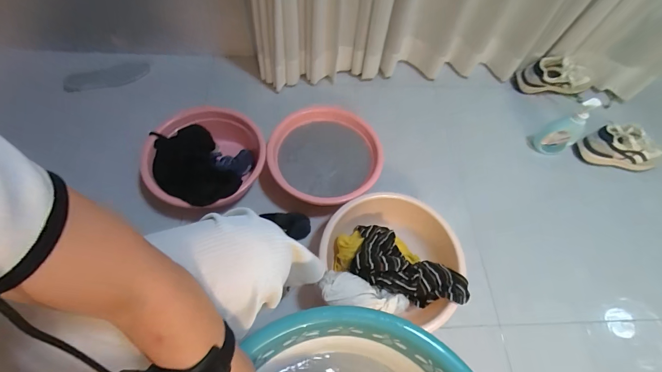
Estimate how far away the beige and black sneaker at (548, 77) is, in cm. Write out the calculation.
Edge pixels: (513, 76), (591, 78)
Actual span across the line of sight ~ 28.0 cm
Apparent span = sqrt((591 - 513)**2 + (78 - 76)**2) = 78 px
Focal length ~ 310 px
Depth = focal length * actual span / apparent span = 310 * 28.0 / 78 = 111.3 cm
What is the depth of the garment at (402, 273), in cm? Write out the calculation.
Edge pixels: (355, 229), (469, 296)
Actual span across the line of sight ~ 30.9 cm
Apparent span = sqrt((469 - 355)**2 + (296 - 229)**2) = 132 px
Depth = focal length * actual span / apparent span = 310 * 30.9 / 132 = 72.6 cm
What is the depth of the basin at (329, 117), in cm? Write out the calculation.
Edge pixels: (266, 156), (383, 156)
Actual span across the line of sight ~ 32.6 cm
Apparent span = 383 - 266 = 117 px
Depth = focal length * actual span / apparent span = 310 * 32.6 / 117 = 86.4 cm
